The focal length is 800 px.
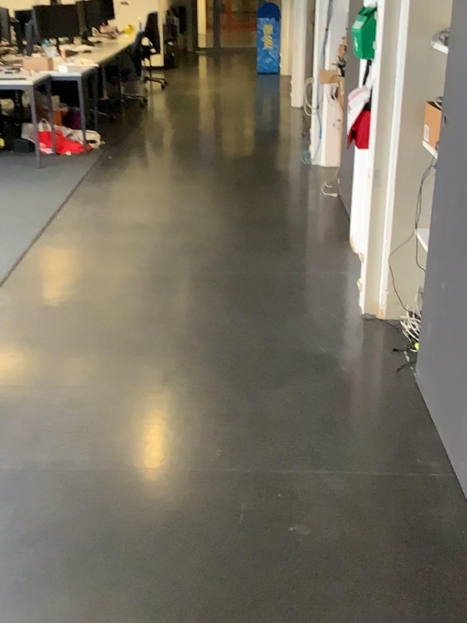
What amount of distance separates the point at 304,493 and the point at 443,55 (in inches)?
59.6

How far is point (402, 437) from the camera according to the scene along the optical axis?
112 inches

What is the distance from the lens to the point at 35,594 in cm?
214

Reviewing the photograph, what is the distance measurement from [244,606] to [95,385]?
4.42 ft

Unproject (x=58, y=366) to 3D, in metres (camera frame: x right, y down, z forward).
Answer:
(-0.75, 0.23, 3.39)

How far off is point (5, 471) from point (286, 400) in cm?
108

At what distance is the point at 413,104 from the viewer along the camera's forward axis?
3.17m

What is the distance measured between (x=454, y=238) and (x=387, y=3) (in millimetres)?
1342

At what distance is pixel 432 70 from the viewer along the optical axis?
290 centimetres

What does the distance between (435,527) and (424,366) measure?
2.55 feet

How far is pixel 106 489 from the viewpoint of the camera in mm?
2581

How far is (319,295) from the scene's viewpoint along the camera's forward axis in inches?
161

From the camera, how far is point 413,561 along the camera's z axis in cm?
227

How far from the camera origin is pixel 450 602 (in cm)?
213

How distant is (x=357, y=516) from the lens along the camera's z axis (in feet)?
8.05

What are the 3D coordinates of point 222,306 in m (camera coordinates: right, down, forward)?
(-0.06, -0.03, 3.96)

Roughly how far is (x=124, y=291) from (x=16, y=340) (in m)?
0.72

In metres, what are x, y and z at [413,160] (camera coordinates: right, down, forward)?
(0.72, -0.61, 3.23)
